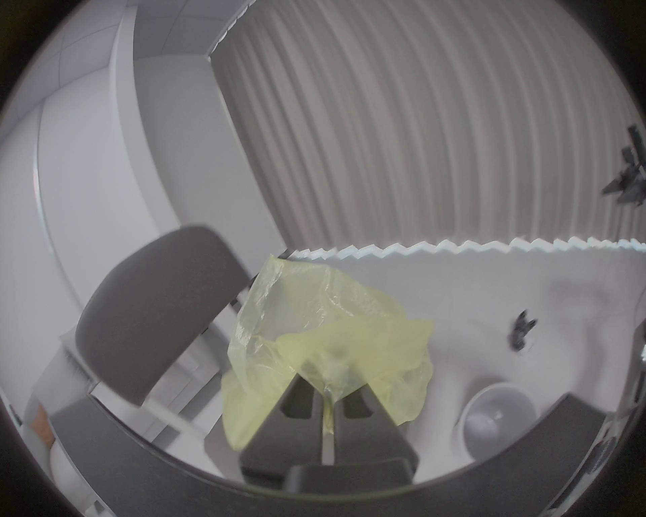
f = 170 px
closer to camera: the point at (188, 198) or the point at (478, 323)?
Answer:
The point at (478, 323)
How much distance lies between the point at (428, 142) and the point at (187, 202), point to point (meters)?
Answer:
About 1.97m
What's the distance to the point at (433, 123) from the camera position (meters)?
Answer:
About 0.81m
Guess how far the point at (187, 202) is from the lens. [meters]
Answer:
About 1.27m
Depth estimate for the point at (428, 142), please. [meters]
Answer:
About 0.91m
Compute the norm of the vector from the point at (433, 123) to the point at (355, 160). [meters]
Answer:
About 0.62m
